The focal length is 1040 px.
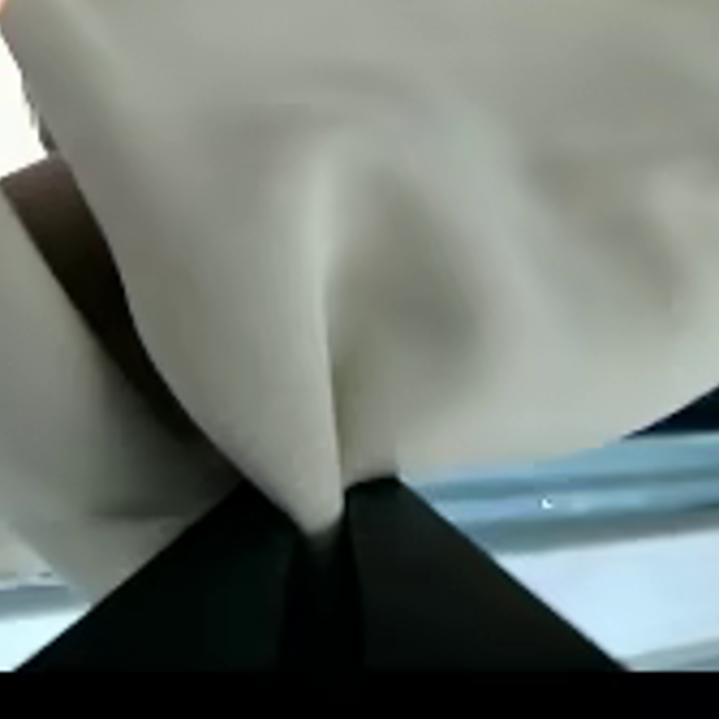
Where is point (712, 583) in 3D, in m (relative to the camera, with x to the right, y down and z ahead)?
(0.158, 0.101, 0.479)

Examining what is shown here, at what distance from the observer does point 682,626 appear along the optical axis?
481 millimetres

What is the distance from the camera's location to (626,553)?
1.439 ft

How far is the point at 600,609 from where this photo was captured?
0.446 metres

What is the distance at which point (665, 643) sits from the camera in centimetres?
48.1

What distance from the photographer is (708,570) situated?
0.473m

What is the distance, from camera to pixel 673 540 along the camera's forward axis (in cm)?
45.2

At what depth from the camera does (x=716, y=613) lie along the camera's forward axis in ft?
1.611

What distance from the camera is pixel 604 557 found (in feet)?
1.418

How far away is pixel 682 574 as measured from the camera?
18.28 inches
